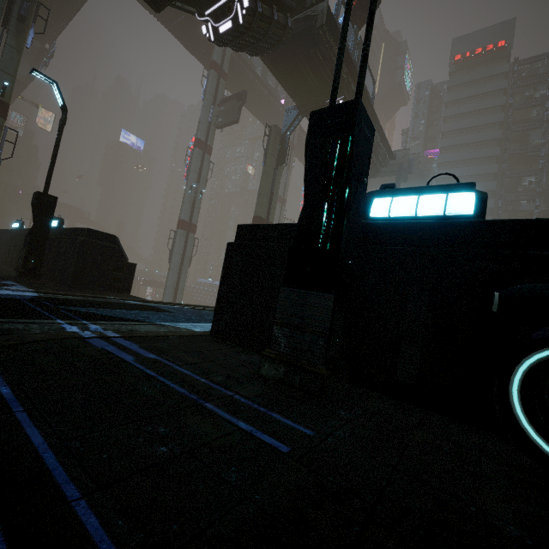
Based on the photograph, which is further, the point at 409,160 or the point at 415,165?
the point at 415,165

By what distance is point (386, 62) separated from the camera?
6631 cm

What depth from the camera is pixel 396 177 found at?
109 feet

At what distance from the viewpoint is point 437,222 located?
120 inches

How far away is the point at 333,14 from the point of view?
17469 mm

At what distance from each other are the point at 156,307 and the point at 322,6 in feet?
63.1

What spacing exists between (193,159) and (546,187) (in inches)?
2104

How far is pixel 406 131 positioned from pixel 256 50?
175 ft

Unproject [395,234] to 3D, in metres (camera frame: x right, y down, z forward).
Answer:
(1.45, -0.48, 3.30)

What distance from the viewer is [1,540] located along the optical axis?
825 millimetres

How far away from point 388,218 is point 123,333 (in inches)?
148

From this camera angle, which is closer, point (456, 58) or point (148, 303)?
point (148, 303)

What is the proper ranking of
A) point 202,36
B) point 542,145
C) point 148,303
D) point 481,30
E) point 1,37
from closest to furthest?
point 148,303 → point 1,37 → point 202,36 → point 542,145 → point 481,30

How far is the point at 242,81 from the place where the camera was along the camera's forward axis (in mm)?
37844

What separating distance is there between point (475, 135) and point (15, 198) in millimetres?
113006

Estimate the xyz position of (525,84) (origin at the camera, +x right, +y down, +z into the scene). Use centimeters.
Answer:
(4182, -3167, 4575)

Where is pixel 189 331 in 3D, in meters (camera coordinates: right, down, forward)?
(-1.45, 0.97, 4.66)

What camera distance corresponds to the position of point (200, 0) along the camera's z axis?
14.0 meters

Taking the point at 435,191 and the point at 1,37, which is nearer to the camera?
the point at 435,191

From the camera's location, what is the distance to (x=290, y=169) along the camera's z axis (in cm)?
4347

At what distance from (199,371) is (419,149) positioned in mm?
64552

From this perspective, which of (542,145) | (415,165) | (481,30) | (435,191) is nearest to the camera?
(435,191)

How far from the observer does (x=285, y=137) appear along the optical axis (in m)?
23.2
